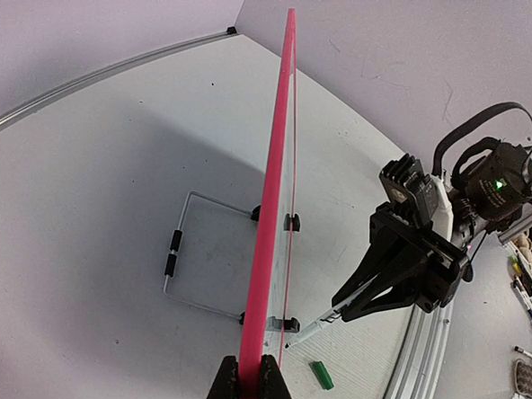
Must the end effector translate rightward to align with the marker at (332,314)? yes
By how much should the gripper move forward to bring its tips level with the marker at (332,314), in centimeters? 11.3 cm
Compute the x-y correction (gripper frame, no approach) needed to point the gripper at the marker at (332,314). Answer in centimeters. right 6.5 cm, then down 9.1 cm
